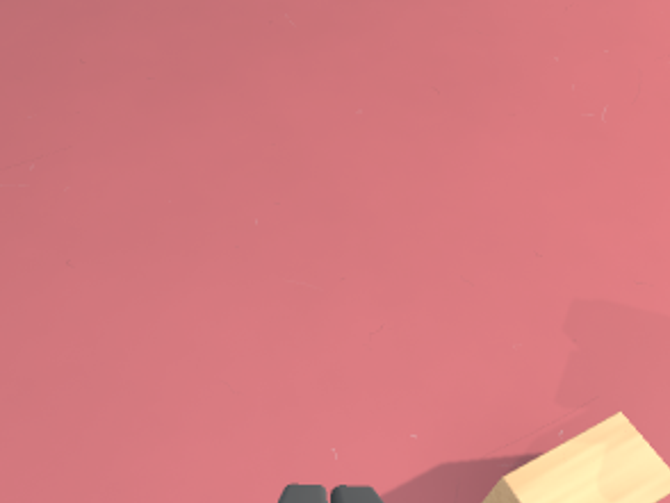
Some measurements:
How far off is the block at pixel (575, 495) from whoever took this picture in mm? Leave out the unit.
208
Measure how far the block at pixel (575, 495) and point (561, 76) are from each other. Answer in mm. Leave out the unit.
243
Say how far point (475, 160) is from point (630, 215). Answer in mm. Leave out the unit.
73
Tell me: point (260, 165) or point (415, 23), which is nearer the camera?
point (260, 165)
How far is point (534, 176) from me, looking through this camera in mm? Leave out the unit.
331
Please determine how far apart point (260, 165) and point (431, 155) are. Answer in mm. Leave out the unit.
84
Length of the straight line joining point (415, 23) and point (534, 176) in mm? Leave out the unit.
128
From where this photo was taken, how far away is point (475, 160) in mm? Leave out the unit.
335
